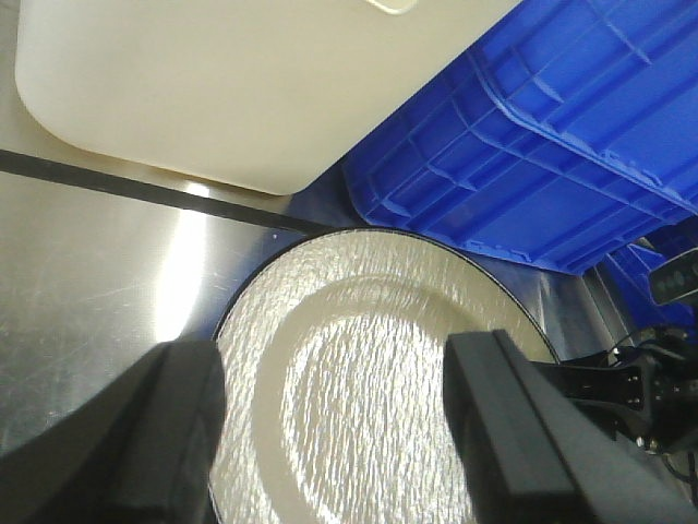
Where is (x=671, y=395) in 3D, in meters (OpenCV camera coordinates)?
(0.211, 0.096, 0.340)

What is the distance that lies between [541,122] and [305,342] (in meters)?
0.242

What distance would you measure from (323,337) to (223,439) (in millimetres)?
87

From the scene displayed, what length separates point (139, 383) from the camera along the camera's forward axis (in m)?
0.092

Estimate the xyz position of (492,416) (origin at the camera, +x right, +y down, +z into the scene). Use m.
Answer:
(0.025, 0.027, 0.085)

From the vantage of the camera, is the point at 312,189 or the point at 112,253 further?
the point at 312,189

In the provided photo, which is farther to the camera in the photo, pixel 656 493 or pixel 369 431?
pixel 369 431

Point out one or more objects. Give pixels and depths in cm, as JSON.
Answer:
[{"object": "disk", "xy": [371, 382], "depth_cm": 32.2}]

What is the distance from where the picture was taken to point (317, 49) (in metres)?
0.300

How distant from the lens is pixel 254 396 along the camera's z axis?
0.896 ft

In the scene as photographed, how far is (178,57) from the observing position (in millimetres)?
298

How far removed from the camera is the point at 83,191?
0.330 metres

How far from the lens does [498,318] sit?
0.363 m

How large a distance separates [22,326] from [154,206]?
0.374 ft

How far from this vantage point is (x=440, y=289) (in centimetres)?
35.8

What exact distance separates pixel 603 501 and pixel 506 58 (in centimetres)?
36.2

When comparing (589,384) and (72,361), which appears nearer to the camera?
(72,361)

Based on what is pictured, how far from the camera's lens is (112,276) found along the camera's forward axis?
12.29 inches
